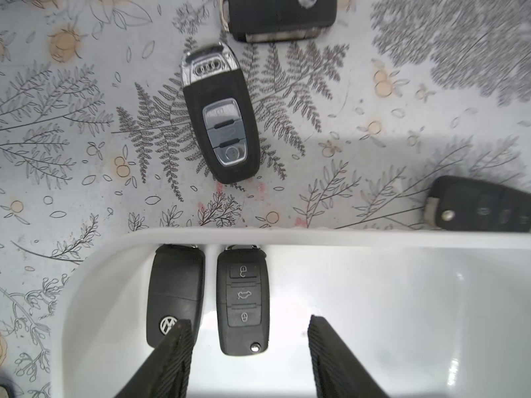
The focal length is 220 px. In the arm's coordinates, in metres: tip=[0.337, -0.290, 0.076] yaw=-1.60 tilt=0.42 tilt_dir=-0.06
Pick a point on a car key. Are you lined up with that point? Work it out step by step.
Car key: at (242, 296)
Going straight down, the gripper lands at: (246, 283)
Error right in the image: about -0.003 m
Error up in the image: about -0.007 m
Image right, in the arm's axes = (cos(yaw), sin(yaw)) = (cos(-1.60), sin(-1.60)) = (-0.029, -1.000)
Image up, in the arm's axes = (-sin(yaw), cos(yaw)) = (1.000, -0.029)
Move = error right * image right + error up * image up = -0.003 * (-0.029, -1.000) + (-0.007) * (1.000, -0.029) = (-0.007, 0.003) m
New position = tip + move = (0.337, -0.290) + (-0.007, 0.003) = (0.330, -0.287) m
Distance to move = sqrt((-0.007)^2 + 0.003^2) = 0.008 m
Lined up (within 0.02 m)? 0.008 < 0.02, so yes
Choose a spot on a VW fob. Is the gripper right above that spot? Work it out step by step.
VW fob: at (174, 293)
Going straight down, the gripper lands at: (246, 283)
Error right in the image: about -0.046 m
Error up in the image: about -0.005 m
Image right, in the arm's axes = (cos(yaw), sin(yaw)) = (cos(-1.60), sin(-1.60)) = (-0.029, -1.000)
Image up, in the arm's axes = (-sin(yaw), cos(yaw)) = (1.000, -0.029)
Move = error right * image right + error up * image up = -0.046 * (-0.029, -1.000) + (-0.005) * (1.000, -0.029) = (-0.004, 0.046) m
New position = tip + move = (0.337, -0.290) + (-0.004, 0.046) = (0.333, -0.244) m
Distance to move = sqrt((-0.004)^2 + 0.046^2) = 0.046 m
Lined up (within 0.02 m)? 0.046 >= 0.02, so no
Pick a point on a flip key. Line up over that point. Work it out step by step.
Flip key: at (279, 17)
Going straight down, the gripper lands at: (246, 283)
Error right in the image: about 0.020 m
Error up in the image: about 0.149 m
Image right, in the arm's axes = (cos(yaw), sin(yaw)) = (cos(-1.60), sin(-1.60)) = (-0.029, -1.000)
Image up, in the arm's axes = (-sin(yaw), cos(yaw)) = (1.000, -0.029)
Move = error right * image right + error up * image up = 0.020 * (-0.029, -1.000) + 0.149 * (1.000, -0.029) = (0.148, -0.024) m
New position = tip + move = (0.337, -0.290) + (0.148, -0.024) = (0.485, -0.314) m
Distance to move = sqrt(0.148^2 + (-0.024)^2) = 0.150 m
Already lined up (within 0.02 m)? 0.150 >= 0.02, so no
